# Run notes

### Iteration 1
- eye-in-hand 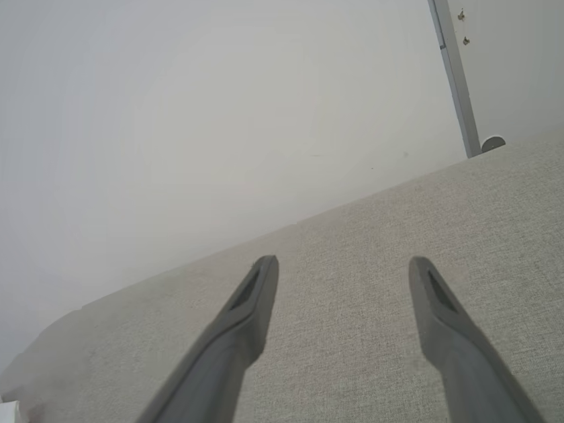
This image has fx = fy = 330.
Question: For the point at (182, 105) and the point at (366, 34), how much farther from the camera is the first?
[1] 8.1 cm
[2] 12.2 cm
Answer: [2] 12.2 cm

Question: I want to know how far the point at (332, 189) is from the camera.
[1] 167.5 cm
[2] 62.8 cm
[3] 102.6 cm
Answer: [2] 62.8 cm


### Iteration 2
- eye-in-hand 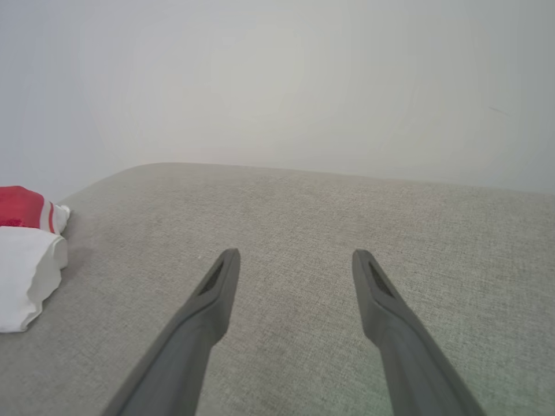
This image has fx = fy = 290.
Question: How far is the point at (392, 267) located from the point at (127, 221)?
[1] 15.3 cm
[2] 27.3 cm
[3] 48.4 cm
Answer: [2] 27.3 cm

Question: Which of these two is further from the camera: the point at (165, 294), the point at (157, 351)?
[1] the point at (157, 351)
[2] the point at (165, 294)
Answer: [2] the point at (165, 294)

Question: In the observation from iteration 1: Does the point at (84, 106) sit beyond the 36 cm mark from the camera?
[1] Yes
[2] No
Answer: [1] Yes


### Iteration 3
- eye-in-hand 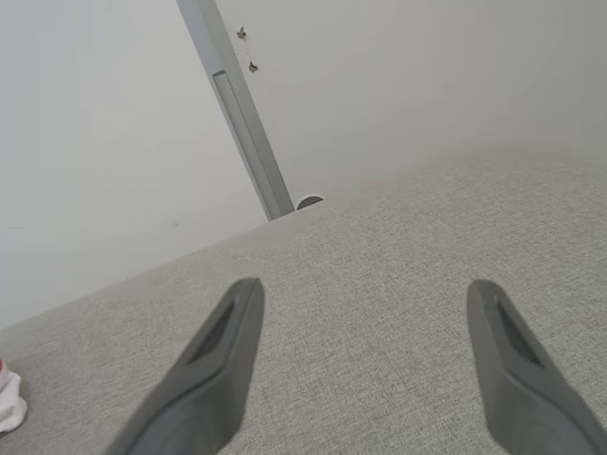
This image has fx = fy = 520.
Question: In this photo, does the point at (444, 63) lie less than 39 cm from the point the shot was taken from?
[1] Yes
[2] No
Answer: [2] No

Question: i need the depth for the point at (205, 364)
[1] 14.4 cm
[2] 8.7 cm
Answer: [2] 8.7 cm


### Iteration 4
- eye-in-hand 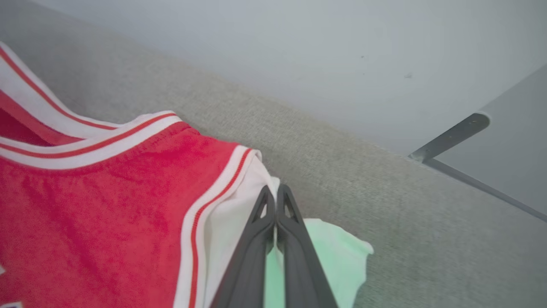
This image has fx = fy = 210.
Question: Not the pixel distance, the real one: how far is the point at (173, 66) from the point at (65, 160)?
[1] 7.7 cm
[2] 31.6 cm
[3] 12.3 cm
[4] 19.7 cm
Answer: [3] 12.3 cm

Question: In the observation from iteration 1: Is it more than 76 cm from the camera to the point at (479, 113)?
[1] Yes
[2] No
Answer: [2] No

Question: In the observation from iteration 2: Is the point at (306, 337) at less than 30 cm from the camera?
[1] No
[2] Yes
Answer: [2] Yes

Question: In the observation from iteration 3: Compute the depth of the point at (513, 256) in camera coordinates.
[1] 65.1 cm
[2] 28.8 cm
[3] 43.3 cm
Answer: [2] 28.8 cm

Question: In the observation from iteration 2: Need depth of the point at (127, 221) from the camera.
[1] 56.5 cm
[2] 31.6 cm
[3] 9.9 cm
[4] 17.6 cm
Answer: [2] 31.6 cm

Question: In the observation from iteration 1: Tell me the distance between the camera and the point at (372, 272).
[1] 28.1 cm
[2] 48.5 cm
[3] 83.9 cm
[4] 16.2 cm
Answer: [1] 28.1 cm

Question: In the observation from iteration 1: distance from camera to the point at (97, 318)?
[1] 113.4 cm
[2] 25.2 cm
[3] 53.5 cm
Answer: [3] 53.5 cm

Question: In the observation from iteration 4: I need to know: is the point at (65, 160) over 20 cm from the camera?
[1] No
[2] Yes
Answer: [1] No

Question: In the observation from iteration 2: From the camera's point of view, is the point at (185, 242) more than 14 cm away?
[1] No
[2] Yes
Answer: [2] Yes

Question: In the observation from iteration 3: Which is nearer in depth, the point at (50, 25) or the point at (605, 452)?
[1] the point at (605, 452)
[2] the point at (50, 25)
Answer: [1] the point at (605, 452)

